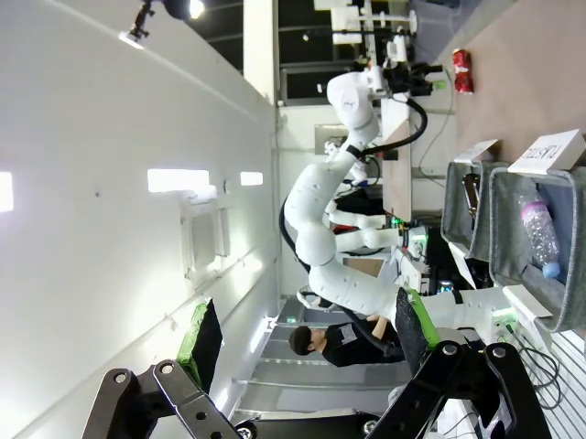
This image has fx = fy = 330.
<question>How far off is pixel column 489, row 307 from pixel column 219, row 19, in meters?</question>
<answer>6.85</answer>
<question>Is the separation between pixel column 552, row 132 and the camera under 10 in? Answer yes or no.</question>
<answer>no</answer>
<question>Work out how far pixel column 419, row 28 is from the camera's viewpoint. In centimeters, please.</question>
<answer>374</answer>
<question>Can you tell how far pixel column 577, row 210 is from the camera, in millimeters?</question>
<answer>300</answer>
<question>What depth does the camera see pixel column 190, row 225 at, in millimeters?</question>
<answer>2986</answer>
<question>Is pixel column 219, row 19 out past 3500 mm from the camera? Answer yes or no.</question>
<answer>yes</answer>
